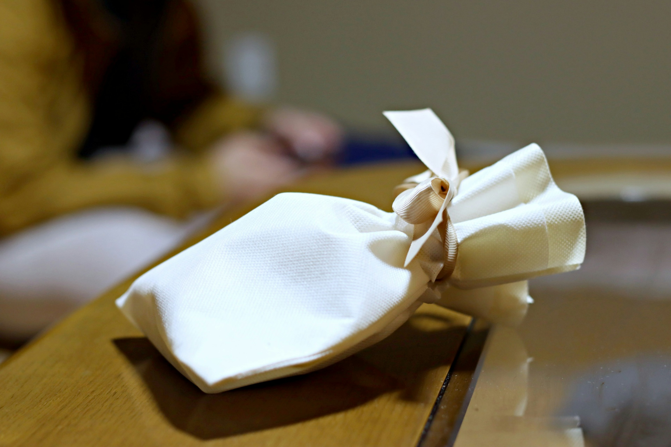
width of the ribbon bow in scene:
1.2 inches.
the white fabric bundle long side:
7.1 inches.
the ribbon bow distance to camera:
12.7 inches.
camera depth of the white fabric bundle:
12.3 inches.
